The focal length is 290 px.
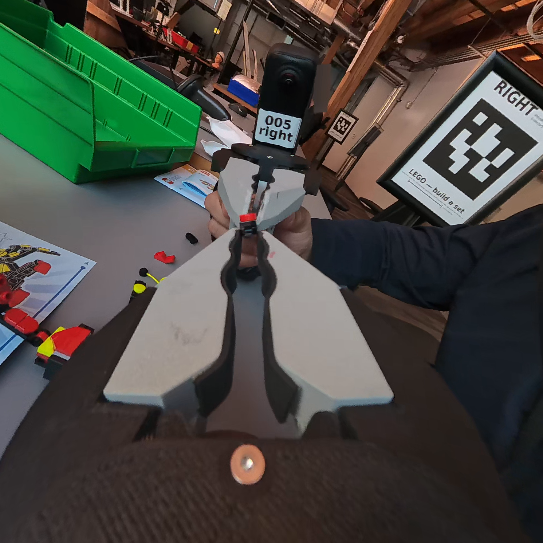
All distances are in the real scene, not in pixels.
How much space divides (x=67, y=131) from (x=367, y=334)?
31.3 centimetres

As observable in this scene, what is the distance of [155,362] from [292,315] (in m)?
0.04

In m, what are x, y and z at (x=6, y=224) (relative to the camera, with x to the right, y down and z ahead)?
(-0.196, -0.035, 0.202)

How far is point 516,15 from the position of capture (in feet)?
12.38

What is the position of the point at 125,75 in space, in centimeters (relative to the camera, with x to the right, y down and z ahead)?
(-22.1, -29.7, 41.7)

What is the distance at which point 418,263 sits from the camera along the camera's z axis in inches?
16.28

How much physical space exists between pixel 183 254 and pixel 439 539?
0.28 m

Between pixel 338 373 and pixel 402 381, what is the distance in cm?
1.4

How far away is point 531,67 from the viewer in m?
4.43

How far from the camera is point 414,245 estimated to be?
0.42 meters

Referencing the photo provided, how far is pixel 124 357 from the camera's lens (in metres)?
0.07

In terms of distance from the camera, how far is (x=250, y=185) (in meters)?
0.18

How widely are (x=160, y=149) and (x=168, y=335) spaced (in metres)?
0.34

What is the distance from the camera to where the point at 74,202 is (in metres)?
0.26

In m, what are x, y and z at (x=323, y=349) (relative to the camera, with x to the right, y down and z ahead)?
(0.013, 0.020, 0.077)

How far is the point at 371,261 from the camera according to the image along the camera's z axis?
41.1cm

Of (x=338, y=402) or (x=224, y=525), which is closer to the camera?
(x=224, y=525)

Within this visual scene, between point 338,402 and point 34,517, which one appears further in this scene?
point 338,402

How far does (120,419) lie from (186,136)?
0.45 m

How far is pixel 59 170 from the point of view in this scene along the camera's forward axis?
0.914ft
